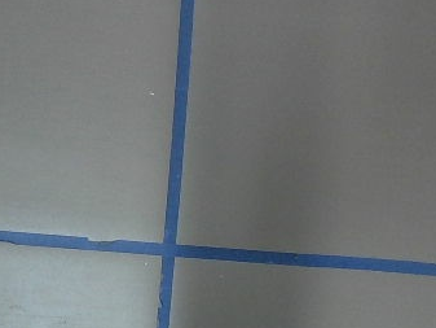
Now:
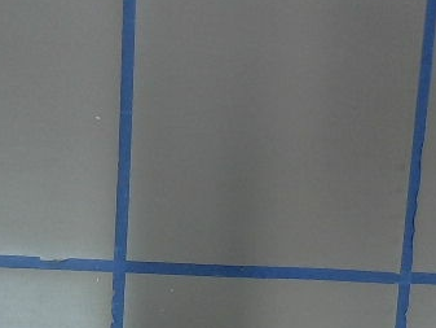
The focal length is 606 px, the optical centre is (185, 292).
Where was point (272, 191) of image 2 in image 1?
[332, 176]
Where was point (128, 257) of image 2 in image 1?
[178, 240]
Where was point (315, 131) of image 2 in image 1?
[381, 113]
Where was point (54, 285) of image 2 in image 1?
[102, 267]
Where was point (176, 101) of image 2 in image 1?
[235, 78]
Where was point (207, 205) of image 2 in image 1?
[263, 189]
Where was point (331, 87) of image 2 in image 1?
[402, 65]
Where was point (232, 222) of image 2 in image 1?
[288, 207]
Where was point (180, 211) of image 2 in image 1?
[234, 195]
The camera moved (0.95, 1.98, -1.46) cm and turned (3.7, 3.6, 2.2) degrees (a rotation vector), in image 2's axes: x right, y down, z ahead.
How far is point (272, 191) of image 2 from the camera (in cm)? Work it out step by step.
Match in image 1: (332, 176)
Lens distortion: small
With the camera's turn undone = (332, 176) rotated by (-3.7, -3.6, -2.2) degrees = (287, 213)
Disparity in y = 213 − 191 = 22 px
Pixels from centre = 213 − 292 = -79 px
Depth = (focal length × move down − pixels from centre × move ahead) / disparity = (606 × 1.98 − (-79) × (-1.46)) / 22 = (1199.88 − 115.34) / 22 = 1084.54 / 22 = 49.3 cm
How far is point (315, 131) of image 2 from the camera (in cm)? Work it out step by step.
Match in image 1: (381, 113)
Lens distortion: small
With the camera's turn undone = (381, 113) rotated by (-3.7, -3.6, -2.2) degrees = (331, 151)
Disparity in y = 151 − 131 = 20 px
Pixels from centre = 151 − 292 = -141 px
Depth = (focal length × move down − pixels from centre × move ahead) / disparity = (606 × 1.98 − (-141) × (-1.46)) / 20 = (1199.88 − 205.86) / 20 = 994.02 / 20 = 49.7 cm
